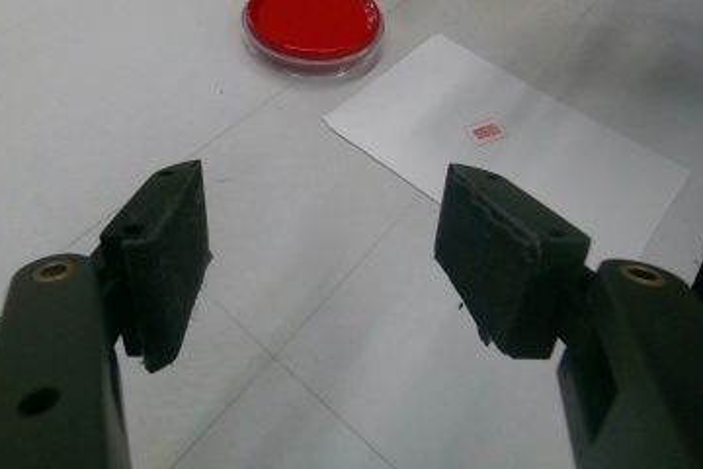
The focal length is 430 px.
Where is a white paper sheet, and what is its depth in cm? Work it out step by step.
Pixel: (506, 126)
Endpoints: (374, 83), (651, 235)
Size in pixels = √((651 − 374)² + (235 − 83)²) = 316 px
Real size ≈ 14.8 cm
Depth = focal length × real size / size in pixels = 430 × 14.8 / 316 = 20.1 cm
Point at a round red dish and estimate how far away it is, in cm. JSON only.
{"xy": [313, 24], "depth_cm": 23.4}
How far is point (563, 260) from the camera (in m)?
0.067
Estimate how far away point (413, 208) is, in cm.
18.9
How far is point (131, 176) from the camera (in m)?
0.191
